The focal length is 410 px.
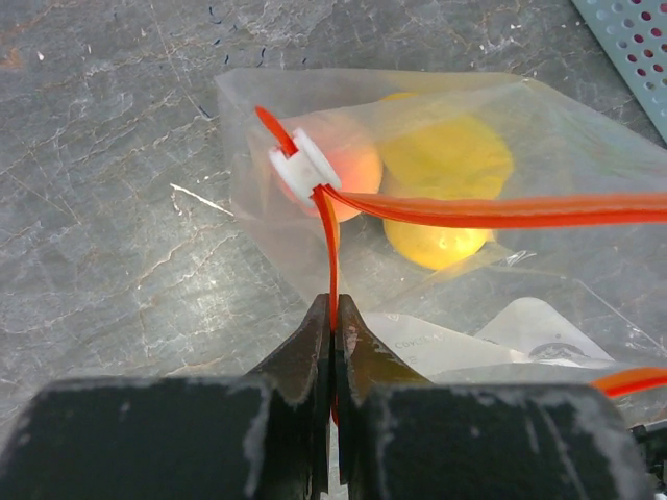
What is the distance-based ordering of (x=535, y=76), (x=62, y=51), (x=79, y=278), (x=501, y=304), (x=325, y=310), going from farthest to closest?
(x=501, y=304)
(x=535, y=76)
(x=79, y=278)
(x=62, y=51)
(x=325, y=310)

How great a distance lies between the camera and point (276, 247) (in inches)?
13.27

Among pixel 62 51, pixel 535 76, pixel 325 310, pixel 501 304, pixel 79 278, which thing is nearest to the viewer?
pixel 325 310

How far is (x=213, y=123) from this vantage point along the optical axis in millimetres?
311

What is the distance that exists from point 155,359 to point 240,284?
9.5 cm

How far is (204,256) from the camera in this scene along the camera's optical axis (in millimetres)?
328

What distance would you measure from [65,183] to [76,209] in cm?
2.0

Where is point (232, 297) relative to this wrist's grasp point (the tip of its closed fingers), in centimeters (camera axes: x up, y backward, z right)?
(-2.1, -18.8, -8.6)

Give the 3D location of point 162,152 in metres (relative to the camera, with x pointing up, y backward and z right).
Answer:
(0.074, -0.309, -0.136)

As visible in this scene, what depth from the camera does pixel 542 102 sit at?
0.352m

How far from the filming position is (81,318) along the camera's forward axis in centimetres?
32.1

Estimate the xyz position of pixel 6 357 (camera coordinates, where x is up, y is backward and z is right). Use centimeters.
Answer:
(-8.6, -31.7, -26.3)

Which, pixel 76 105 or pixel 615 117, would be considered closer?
pixel 76 105

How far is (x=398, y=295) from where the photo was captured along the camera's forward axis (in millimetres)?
365

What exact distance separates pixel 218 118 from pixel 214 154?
28 mm

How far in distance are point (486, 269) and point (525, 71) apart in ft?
0.584

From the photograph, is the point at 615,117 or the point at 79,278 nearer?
the point at 79,278

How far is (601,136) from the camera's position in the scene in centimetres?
36.7

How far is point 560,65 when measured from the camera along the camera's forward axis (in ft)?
1.139

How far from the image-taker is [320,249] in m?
0.345

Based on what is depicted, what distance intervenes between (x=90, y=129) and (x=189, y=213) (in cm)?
9.2

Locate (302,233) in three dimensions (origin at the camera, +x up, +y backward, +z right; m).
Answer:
(0.013, -0.338, -0.031)

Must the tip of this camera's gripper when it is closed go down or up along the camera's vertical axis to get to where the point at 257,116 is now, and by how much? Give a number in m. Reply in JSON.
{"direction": "up", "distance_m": 0.120}

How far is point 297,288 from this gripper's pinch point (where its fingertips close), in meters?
0.200

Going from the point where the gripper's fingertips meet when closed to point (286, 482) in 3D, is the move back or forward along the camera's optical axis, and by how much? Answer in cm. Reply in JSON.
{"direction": "back", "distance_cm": 10.2}

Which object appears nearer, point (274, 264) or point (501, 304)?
point (274, 264)

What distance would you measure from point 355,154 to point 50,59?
0.229 m
